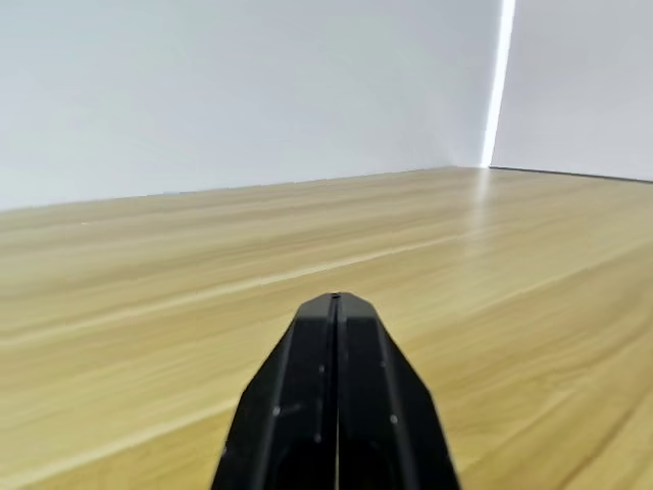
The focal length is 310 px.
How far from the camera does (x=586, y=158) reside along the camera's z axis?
691mm

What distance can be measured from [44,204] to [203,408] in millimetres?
564

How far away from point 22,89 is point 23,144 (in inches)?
3.07

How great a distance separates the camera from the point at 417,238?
363 millimetres

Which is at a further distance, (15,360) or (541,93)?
(541,93)

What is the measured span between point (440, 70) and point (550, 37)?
0.796ft

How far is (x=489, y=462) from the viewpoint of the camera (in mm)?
127

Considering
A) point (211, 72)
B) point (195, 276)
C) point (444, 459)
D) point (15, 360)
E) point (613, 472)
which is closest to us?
point (444, 459)

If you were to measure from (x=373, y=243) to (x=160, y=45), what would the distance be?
47.0 centimetres

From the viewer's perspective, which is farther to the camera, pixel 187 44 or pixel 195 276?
pixel 187 44

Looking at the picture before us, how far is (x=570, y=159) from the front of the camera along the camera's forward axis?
0.715 m

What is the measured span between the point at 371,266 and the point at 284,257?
9.1cm

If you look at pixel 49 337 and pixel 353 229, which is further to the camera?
pixel 353 229

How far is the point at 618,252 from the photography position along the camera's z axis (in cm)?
31.1

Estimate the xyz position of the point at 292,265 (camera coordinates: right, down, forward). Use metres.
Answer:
(-0.038, -0.001, 0.301)

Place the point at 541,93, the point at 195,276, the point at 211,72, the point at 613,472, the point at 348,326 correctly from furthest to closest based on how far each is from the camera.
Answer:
the point at 541,93, the point at 211,72, the point at 195,276, the point at 613,472, the point at 348,326

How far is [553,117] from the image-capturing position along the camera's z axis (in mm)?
722

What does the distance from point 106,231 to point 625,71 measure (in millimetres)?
956

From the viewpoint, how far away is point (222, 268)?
0.975 ft

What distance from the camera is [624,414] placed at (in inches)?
5.64

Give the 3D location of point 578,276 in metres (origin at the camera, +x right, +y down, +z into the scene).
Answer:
(0.213, 0.008, 0.268)

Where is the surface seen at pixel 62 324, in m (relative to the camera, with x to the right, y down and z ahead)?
(-0.194, 0.041, 0.223)

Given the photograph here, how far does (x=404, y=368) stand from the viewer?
2.61 inches
